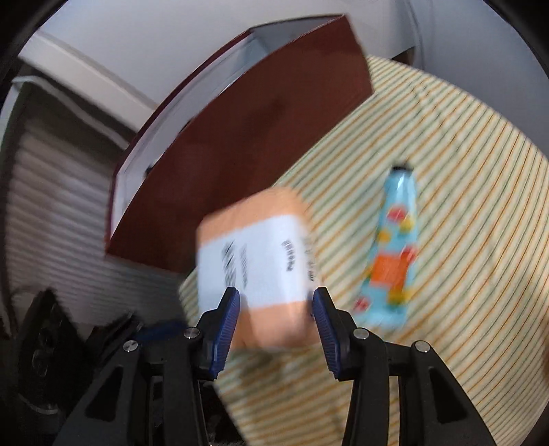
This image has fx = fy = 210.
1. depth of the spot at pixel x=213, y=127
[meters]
In this image, the depth of the spot at pixel x=213, y=127 is roughly 0.127 m.
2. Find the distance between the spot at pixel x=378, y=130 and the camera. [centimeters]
The spot at pixel x=378, y=130 lies at roughly 15.4 cm from the camera.
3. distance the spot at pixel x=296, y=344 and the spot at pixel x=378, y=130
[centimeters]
distance from the spot at pixel x=296, y=344 to the spot at pixel x=378, y=130 is roughly 18.0 cm
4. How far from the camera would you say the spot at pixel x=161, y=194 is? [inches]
Along the camera's viewing axis, the spot at pixel x=161, y=194 is 5.5 in out.
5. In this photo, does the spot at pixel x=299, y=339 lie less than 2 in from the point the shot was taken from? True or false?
False.
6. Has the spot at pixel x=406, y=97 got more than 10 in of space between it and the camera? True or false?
False.
